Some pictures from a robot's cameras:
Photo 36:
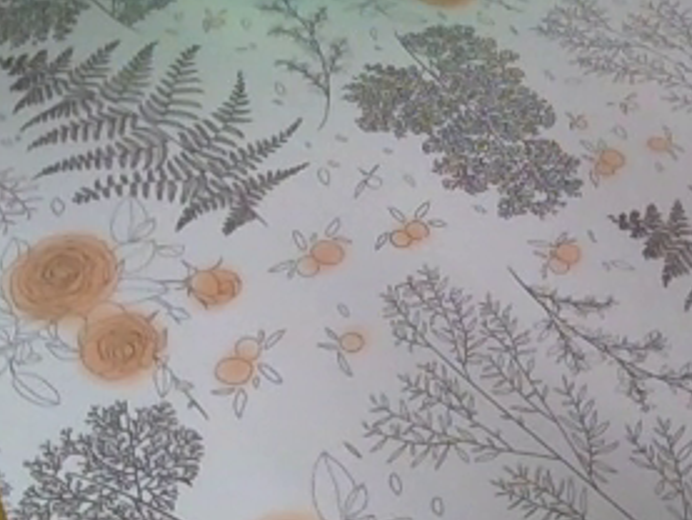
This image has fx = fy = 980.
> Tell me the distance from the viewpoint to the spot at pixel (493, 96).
Approximately 45 cm.
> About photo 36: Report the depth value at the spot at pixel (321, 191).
Approximately 41 cm.
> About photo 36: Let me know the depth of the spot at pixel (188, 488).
Approximately 33 cm.
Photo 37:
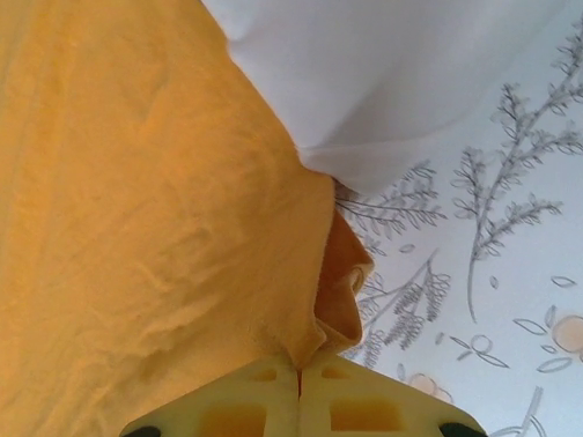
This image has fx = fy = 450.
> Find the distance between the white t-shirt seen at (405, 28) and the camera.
Approximately 14 cm.
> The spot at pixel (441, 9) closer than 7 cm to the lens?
No.
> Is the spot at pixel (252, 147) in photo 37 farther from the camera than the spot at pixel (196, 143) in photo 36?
No.
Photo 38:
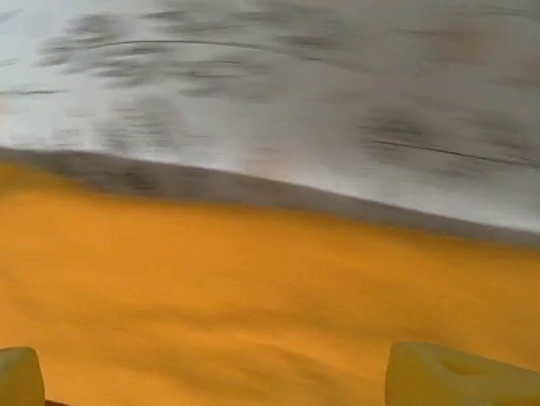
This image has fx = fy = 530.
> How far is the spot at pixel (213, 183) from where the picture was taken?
Approximately 17 cm.
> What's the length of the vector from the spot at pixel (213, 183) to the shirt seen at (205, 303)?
Approximately 4 cm.
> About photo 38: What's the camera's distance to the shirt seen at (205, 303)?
Approximately 17 cm.
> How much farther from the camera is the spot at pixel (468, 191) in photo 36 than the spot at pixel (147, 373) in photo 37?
17 cm.
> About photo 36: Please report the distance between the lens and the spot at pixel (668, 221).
Approximately 40 cm.
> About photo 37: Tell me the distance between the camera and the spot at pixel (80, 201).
Approximately 26 cm.
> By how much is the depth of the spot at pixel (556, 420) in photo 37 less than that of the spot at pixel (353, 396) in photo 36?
19 cm.
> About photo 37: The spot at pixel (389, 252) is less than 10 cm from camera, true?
No.
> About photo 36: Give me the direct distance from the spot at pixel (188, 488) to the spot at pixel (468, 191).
Approximately 16 cm.
